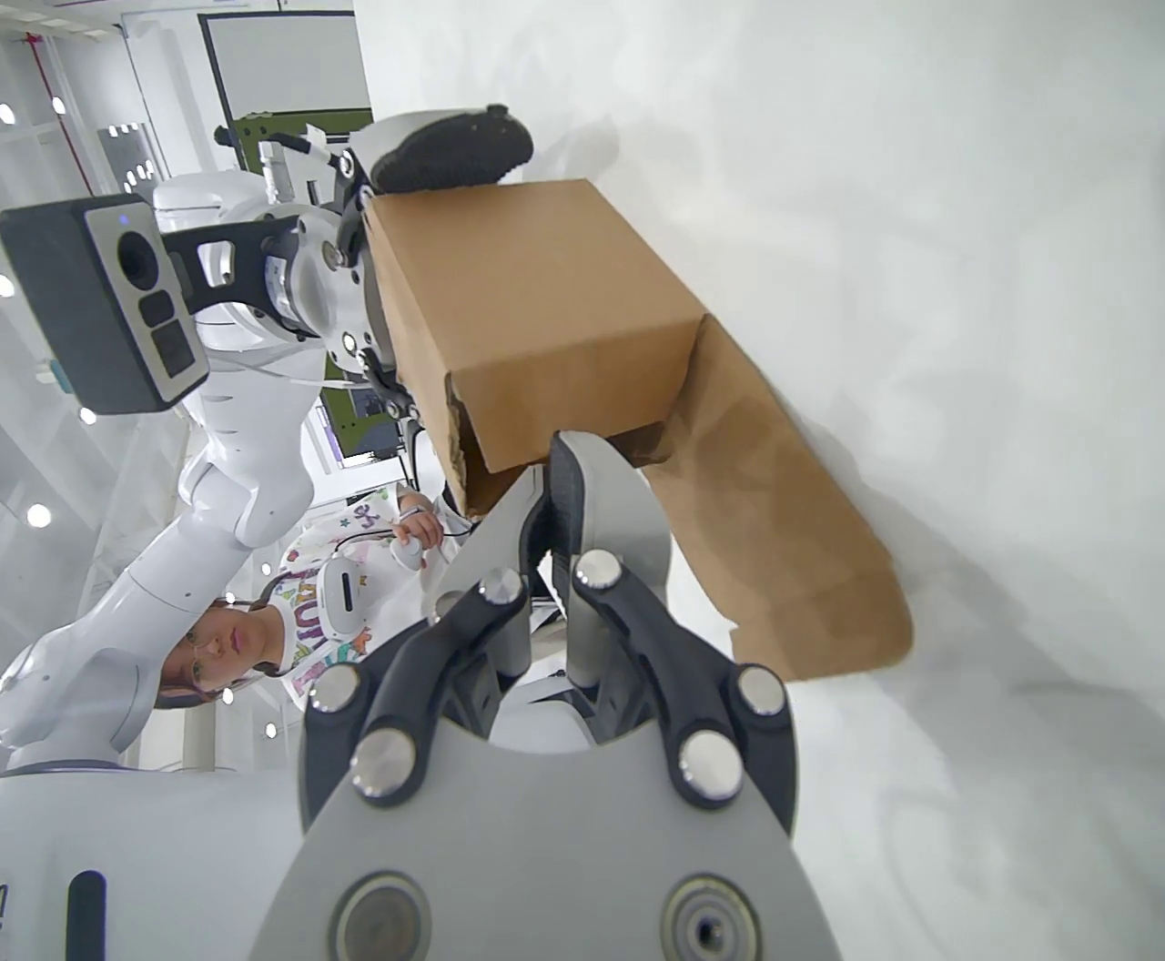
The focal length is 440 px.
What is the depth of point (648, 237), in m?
0.14
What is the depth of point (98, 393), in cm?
13.9
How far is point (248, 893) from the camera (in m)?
0.30
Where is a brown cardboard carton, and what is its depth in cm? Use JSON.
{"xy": [531, 315], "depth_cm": 11.8}
